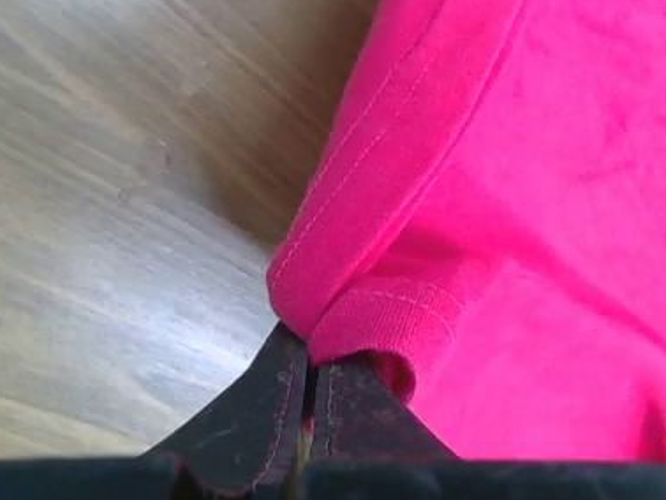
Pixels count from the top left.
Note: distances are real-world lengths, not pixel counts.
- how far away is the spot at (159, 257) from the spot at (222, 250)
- about 0.9 inches
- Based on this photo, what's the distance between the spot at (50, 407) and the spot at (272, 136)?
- about 4.7 inches
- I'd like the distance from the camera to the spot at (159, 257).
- about 9.3 inches
